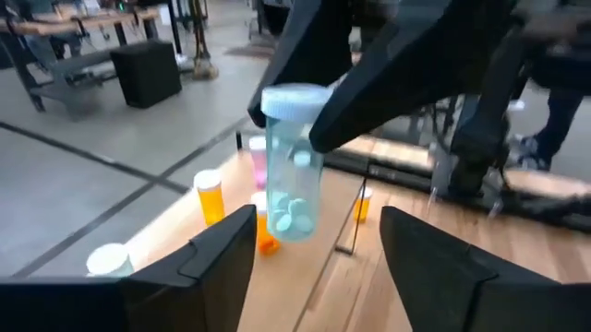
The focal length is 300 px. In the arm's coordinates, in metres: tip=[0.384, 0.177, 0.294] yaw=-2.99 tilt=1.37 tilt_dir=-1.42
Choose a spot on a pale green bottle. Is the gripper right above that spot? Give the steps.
Pale green bottle: at (294, 176)
Spot straight below the gripper: below the image
Error right in the image ≈ -0.011 m
Error up in the image ≈ 0.013 m
Image right, in the arm's axes = (cos(yaw), sin(yaw)) = (cos(-2.99), sin(-2.99)) = (-0.989, -0.151)
Image up, in the arm's axes = (-sin(yaw), cos(yaw)) = (0.151, -0.989)
Move = error right · image right + error up · image up = -0.011 · (-0.989, -0.151) + 0.013 · (0.151, -0.989) = (0.013, -0.011) m
Goal = tip + move = (0.384, 0.177) + (0.013, -0.011) = (0.397, 0.166) m
Distance to move = √(0.013² + (-0.011)²) = 0.017 m
Lined up (within 0.02 m)? 0.017 < 0.02, so yes
